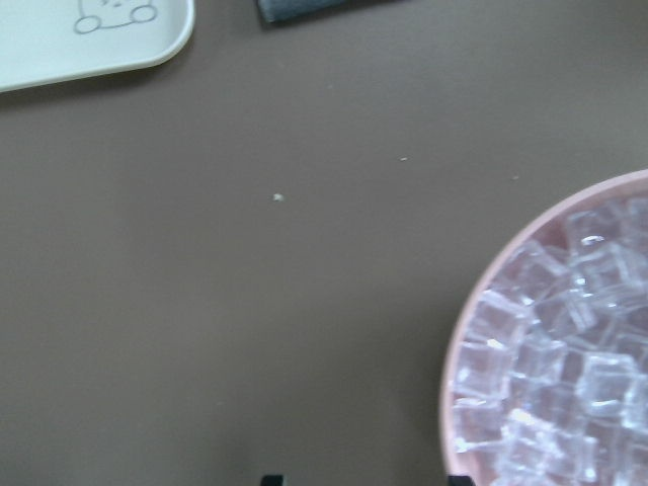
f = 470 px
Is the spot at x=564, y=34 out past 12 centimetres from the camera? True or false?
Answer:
true
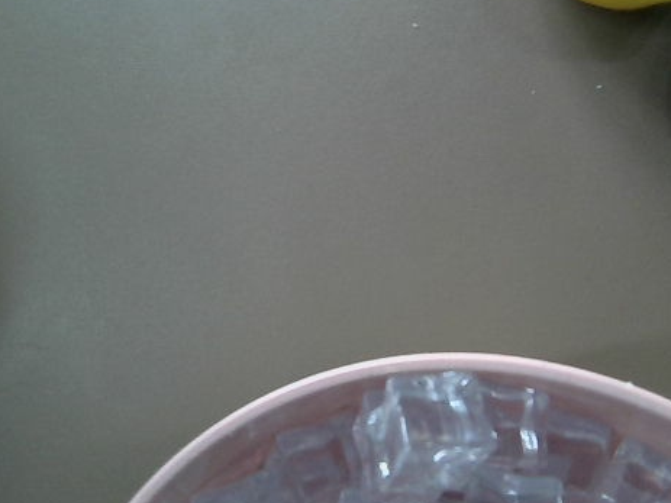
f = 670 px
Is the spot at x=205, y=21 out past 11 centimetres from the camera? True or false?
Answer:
true
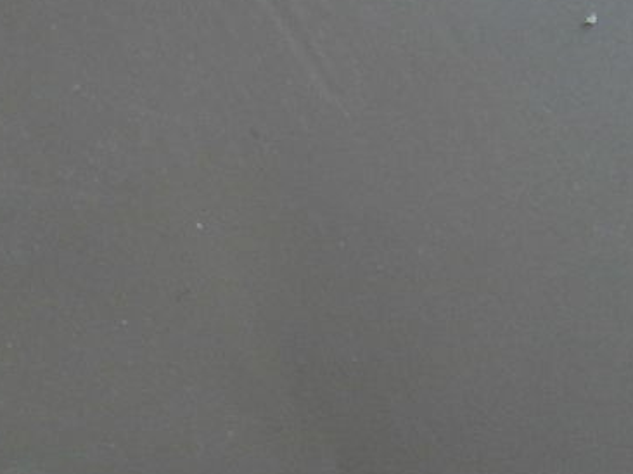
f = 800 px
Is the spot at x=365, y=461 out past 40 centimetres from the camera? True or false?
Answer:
false
